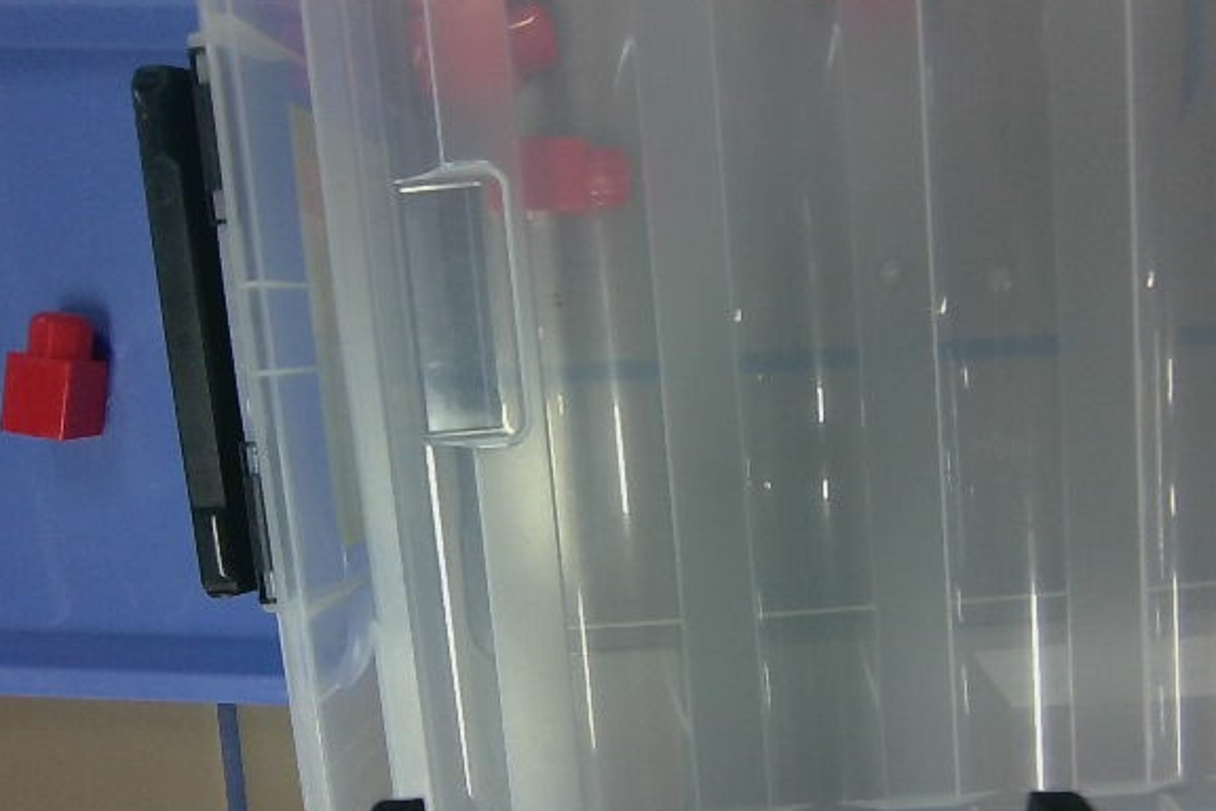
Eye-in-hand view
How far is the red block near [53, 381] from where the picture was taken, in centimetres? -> 45.0 centimetres
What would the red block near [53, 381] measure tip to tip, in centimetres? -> 6.1 centimetres
